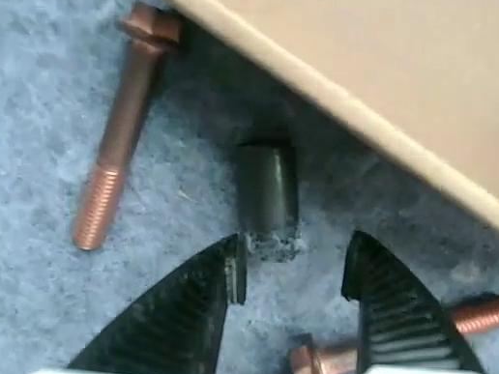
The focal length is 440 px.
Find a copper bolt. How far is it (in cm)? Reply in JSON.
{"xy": [153, 29], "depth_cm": 11.5}
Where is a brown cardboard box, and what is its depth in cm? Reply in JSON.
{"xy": [432, 39], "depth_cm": 12.9}
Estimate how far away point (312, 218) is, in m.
0.139
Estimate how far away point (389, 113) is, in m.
0.132
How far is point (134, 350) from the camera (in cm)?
8.2
